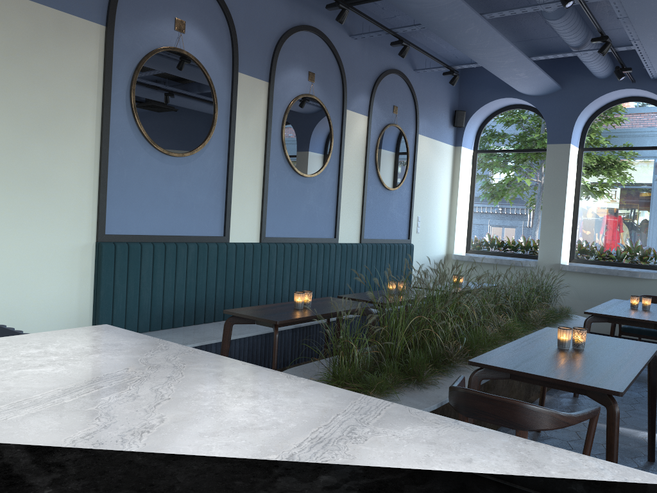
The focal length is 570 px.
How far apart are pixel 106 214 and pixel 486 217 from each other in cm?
654

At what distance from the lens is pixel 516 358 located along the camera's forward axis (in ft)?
9.72

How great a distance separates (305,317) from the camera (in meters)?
3.81

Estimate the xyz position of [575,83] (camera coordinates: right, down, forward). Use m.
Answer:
(3.44, -2.26, 7.91)

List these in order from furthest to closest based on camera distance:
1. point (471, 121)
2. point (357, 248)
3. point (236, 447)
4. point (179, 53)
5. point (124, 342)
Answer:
point (471, 121) > point (357, 248) > point (179, 53) > point (124, 342) > point (236, 447)

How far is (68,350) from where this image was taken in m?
1.22

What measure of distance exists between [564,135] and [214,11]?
535 cm

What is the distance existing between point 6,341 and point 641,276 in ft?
24.7

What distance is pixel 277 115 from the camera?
556cm

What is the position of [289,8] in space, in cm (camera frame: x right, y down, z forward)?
(-39, -233, 558)

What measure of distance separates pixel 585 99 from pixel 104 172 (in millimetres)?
6553

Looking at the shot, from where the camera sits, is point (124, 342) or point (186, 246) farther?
point (186, 246)

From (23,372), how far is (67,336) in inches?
12.2

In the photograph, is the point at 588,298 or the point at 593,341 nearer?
the point at 593,341

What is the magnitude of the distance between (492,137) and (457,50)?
1705mm

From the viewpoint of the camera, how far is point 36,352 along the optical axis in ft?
3.92

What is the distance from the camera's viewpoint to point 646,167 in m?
7.85

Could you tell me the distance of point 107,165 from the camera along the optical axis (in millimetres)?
4101

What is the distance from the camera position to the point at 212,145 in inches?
194

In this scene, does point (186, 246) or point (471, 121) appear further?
point (471, 121)

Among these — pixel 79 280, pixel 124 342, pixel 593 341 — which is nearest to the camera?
pixel 124 342

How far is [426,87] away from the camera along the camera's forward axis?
804 centimetres

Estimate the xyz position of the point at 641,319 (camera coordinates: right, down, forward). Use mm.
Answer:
(2585, 601, 4693)
